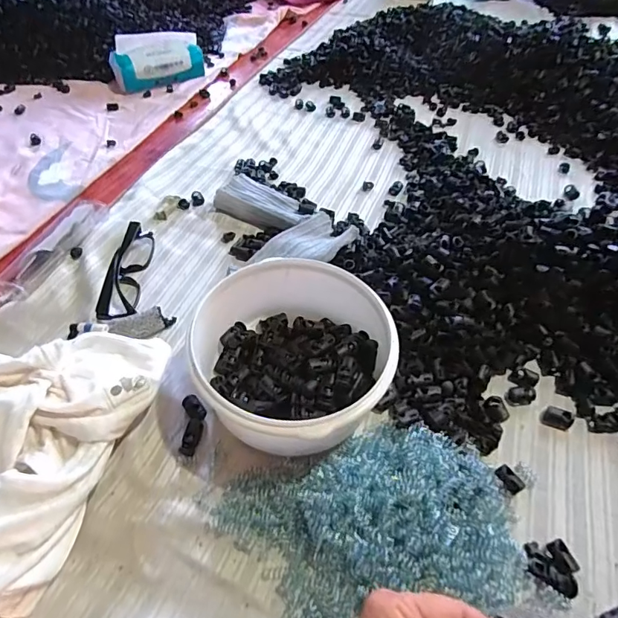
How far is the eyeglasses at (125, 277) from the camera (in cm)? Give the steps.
Edge pixels: (137, 221), (105, 321)
Physical span ≈ 11.5 cm
Span in the image = √((137 − 105)² + (321 − 221)²) = 105 px
Focal length ≈ 460 px
Distance from the camera = focal length × physical span / span in the image = 460 × 11.5 / 105 = 50.4 cm
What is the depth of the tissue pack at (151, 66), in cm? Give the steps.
Edge pixels: (109, 65), (204, 59)
Physical span ≈ 17.6 cm
Span in the image = √((204 − 109)² + (65 − 59)²) = 95 px
Distance from the camera = focal length × physical span / span in the image = 460 × 17.6 / 95 = 85.2 cm
